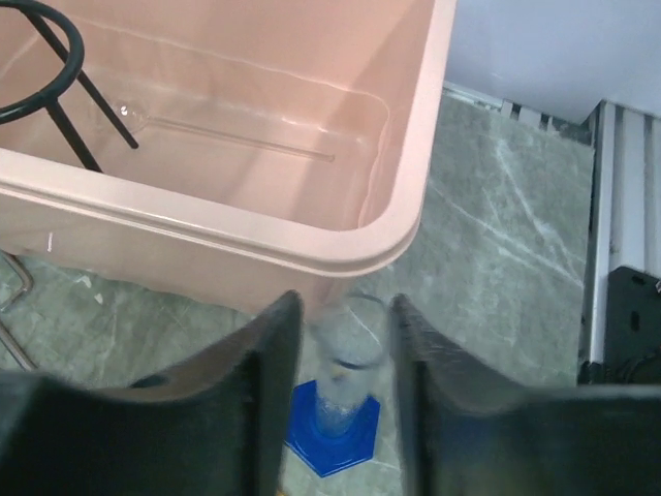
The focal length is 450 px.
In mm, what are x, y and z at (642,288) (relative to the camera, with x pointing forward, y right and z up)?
(306, 227, -30)

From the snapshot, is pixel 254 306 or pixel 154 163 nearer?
pixel 254 306

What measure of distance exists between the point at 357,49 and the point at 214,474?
29.4 centimetres

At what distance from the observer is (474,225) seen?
13.09 inches

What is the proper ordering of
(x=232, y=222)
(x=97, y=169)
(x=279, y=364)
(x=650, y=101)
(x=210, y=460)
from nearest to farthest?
1. (x=210, y=460)
2. (x=279, y=364)
3. (x=232, y=222)
4. (x=97, y=169)
5. (x=650, y=101)

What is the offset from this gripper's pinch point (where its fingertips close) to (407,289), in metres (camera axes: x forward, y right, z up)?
(0.152, 0.048, -0.010)

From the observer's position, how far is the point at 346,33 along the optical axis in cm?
29.7

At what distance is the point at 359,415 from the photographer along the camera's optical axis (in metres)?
0.255

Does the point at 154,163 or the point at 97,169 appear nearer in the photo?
the point at 97,169

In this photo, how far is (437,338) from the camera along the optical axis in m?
0.102

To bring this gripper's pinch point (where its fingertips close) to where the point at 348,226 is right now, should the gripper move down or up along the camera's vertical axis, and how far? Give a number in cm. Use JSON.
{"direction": "up", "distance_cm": 3.3}

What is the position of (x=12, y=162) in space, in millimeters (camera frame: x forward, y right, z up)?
(152, -103, 28)

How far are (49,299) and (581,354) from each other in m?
0.345

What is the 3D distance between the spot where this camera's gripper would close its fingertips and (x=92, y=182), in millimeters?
91

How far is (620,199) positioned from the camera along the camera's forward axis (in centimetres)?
35.7

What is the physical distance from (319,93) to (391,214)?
0.709 ft

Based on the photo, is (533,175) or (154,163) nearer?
(154,163)

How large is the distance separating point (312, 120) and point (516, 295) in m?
0.205

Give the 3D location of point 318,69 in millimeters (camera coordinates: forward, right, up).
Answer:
(327, -8, 130)

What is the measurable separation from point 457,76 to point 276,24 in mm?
212

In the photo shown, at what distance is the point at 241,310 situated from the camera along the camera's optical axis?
0.277 metres

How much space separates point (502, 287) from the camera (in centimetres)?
30.8

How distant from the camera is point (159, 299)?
11.20 inches

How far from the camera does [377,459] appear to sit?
24.8 cm

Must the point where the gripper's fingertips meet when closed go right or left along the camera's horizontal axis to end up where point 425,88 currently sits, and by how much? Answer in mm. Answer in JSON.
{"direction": "right", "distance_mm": 35}

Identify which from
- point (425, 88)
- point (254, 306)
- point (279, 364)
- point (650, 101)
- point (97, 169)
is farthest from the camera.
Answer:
point (650, 101)

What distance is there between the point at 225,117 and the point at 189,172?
5.8 centimetres
